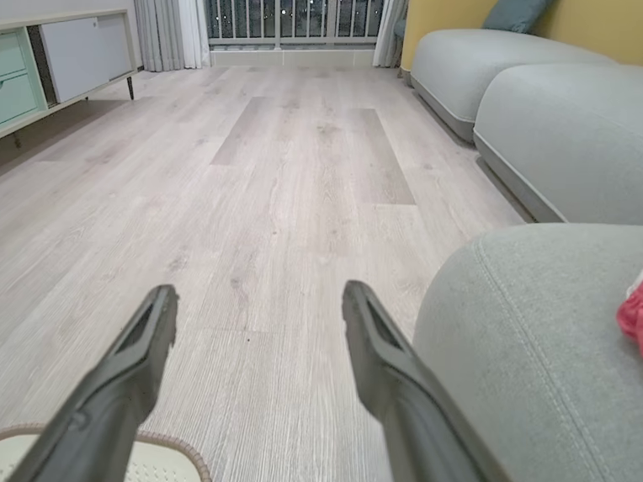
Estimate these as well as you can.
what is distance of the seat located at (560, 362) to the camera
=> 13.7 inches
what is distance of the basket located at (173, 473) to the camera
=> 18.8 inches
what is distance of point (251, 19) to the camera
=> 146.6 inches
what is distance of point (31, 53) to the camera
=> 60.7 inches
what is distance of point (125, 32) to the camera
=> 92.3 inches
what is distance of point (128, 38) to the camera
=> 93.4 inches
